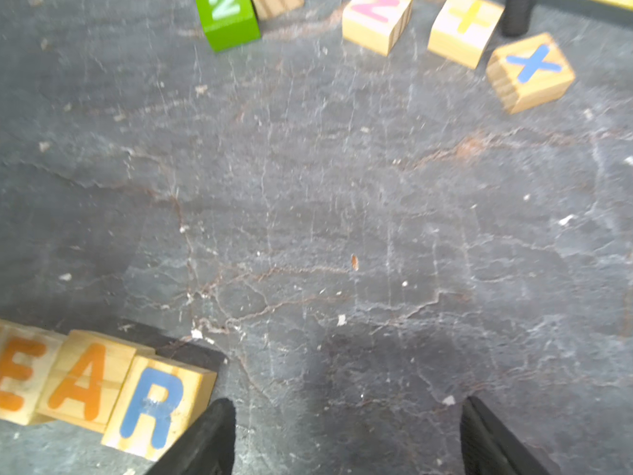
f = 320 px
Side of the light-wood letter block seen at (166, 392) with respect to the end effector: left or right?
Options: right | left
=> left
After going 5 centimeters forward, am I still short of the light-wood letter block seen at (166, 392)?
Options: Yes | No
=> No
